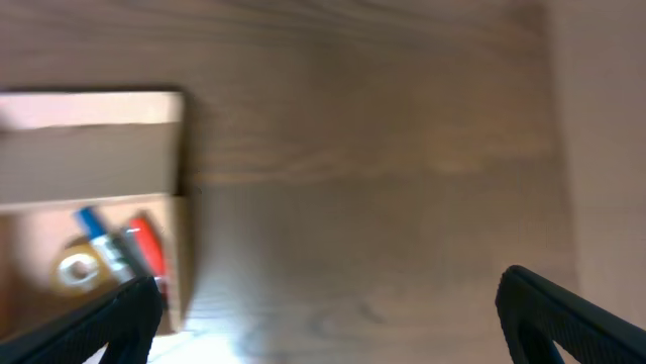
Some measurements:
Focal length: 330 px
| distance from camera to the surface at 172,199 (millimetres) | 338 |
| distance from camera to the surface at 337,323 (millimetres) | 458 |
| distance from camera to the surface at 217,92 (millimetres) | 438 |
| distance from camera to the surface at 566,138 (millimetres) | 574 |
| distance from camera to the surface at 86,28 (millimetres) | 404 |
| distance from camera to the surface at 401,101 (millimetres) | 502 |
